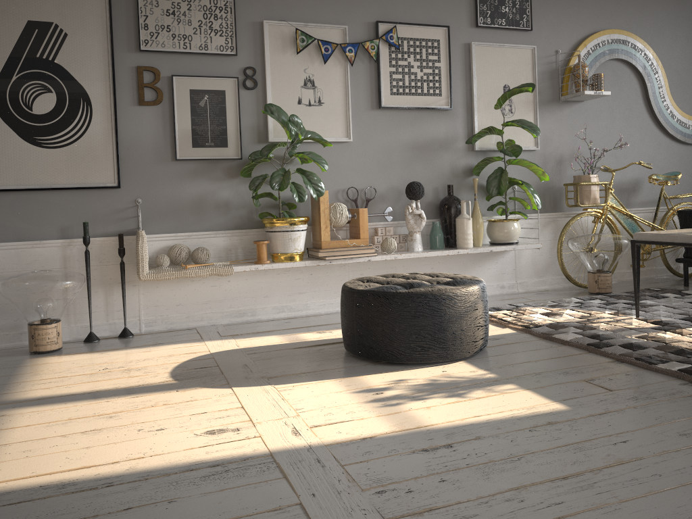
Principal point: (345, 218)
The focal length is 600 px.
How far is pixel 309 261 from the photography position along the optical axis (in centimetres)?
372

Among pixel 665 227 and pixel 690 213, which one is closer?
pixel 690 213

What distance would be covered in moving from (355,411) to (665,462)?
3.19ft

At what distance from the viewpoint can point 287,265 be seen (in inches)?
145

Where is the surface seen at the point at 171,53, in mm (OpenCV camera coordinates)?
(-1082, -1026, 3703)

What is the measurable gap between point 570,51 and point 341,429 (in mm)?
3902

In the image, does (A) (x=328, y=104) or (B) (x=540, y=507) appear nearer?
(B) (x=540, y=507)

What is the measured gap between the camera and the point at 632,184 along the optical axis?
5008mm

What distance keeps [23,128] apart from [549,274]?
12.5 feet

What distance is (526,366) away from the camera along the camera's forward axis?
259cm

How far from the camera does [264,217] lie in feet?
12.9

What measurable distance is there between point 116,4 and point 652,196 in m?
4.40

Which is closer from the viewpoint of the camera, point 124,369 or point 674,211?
point 124,369

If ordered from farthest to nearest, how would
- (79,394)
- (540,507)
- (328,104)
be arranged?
(328,104), (79,394), (540,507)

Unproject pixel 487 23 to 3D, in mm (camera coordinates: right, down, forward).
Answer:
(1060, -1463, 4477)

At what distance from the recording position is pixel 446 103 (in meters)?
4.36

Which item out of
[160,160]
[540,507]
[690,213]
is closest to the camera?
[540,507]

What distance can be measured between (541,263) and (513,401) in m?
2.72

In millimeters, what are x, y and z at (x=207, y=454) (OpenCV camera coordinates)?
(-420, 713, 1807)

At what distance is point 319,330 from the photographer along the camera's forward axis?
3.51m

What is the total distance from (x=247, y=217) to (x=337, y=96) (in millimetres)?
1030

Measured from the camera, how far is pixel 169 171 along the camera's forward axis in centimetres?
372

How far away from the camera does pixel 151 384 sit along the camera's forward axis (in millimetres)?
2562
